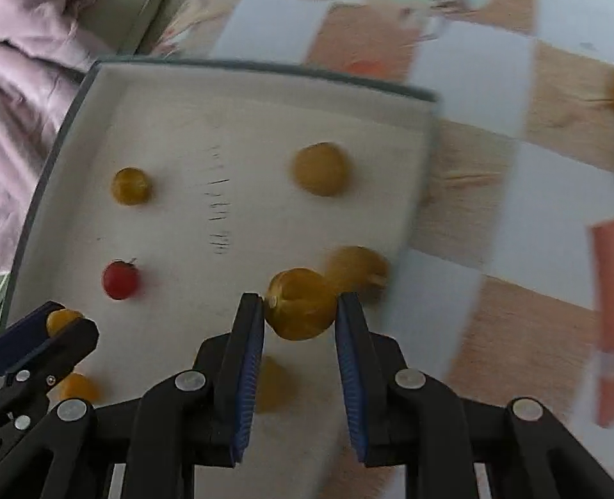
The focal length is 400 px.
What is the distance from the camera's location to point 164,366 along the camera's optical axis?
0.618ft

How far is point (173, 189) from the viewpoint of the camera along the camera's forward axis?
8.05 inches

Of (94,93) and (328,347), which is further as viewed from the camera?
(94,93)

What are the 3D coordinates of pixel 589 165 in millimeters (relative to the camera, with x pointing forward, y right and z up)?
(148, 134, 35)

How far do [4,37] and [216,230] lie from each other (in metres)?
0.415

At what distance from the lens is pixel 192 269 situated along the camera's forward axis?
0.193 meters

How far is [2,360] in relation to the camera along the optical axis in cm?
14.4

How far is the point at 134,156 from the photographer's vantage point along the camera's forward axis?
218mm

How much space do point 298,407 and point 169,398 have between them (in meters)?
0.109

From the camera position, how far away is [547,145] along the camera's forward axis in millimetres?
156

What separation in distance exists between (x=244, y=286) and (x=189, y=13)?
0.198m

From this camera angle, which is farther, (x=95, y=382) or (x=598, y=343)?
(x=95, y=382)

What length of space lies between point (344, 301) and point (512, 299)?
87mm

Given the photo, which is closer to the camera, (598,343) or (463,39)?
(598,343)

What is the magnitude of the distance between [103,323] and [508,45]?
0.897 ft

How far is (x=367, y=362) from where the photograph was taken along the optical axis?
8.3 centimetres

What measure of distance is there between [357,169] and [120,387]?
0.174m

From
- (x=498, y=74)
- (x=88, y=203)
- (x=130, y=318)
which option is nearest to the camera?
(x=498, y=74)

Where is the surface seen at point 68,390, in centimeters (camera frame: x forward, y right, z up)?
(18.5, -13.3, -8.4)

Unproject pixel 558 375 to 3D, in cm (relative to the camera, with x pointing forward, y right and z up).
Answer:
(13.8, 10.7, -5.7)

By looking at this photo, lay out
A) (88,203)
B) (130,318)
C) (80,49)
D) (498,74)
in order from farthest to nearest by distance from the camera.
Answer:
(80,49)
(88,203)
(130,318)
(498,74)

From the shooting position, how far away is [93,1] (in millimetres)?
464

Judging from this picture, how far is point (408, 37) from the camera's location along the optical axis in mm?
189
